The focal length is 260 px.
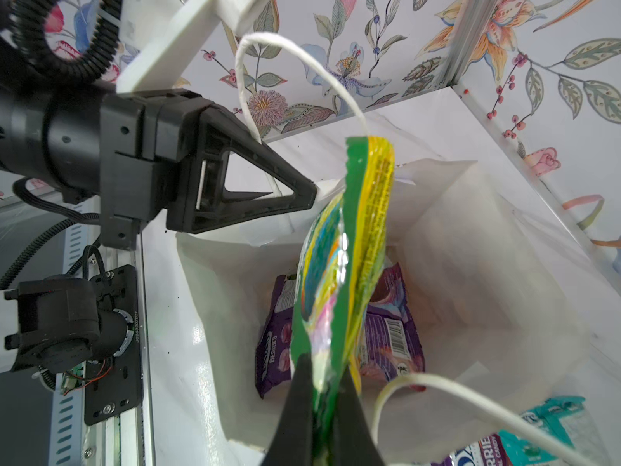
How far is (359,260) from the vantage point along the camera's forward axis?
0.260ft

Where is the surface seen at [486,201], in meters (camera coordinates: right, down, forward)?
(0.120, -0.020, 0.172)

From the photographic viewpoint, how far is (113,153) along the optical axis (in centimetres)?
10.9

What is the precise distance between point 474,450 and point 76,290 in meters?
0.49

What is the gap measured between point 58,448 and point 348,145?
0.53 meters

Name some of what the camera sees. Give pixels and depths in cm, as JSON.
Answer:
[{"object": "glossy green-and-yellow snack packet", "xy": [343, 262], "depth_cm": 7.8}]

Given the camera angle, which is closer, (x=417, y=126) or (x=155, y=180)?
(x=155, y=180)

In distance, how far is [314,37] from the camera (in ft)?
1.49

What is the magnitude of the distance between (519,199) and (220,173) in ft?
1.75

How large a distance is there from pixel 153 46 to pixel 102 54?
3.1 cm

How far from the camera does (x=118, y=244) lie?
12.6 cm

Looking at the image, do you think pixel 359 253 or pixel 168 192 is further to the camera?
pixel 168 192

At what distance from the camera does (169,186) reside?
0.14m

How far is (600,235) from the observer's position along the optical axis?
16.95 inches

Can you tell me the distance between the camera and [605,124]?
0.38m

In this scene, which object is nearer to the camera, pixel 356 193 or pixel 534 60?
pixel 356 193

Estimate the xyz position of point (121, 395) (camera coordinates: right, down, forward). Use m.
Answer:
(-0.256, 0.206, 0.375)

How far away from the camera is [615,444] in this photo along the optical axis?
1.074 ft
